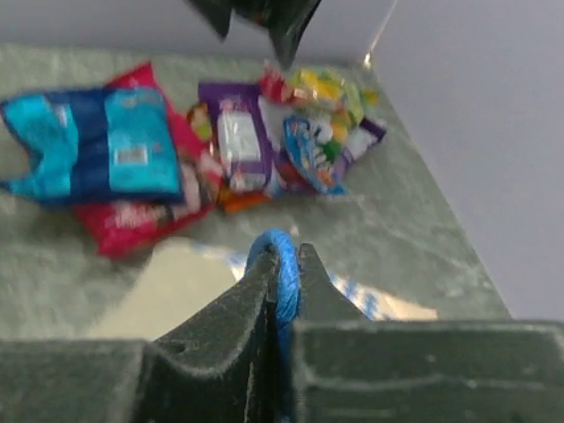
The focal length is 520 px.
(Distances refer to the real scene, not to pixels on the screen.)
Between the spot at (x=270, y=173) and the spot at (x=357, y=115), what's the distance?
About 19.8cm.
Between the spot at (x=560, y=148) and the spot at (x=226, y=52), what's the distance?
About 51.9cm.
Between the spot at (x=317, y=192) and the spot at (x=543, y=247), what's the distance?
About 30.0cm.
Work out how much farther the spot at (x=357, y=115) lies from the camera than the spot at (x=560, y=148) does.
Something like 14.5cm.
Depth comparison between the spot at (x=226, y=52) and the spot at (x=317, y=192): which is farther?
The spot at (x=226, y=52) is the more distant one.
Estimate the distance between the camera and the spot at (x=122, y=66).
Its depth is about 73.2cm.
